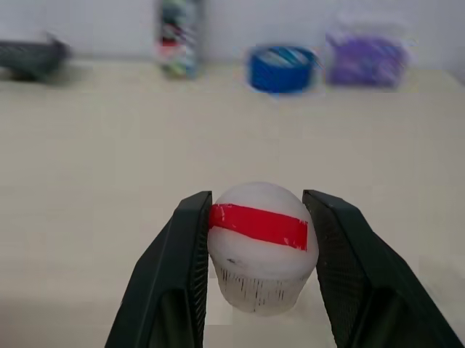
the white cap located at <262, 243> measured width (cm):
3.0
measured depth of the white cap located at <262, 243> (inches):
2.9
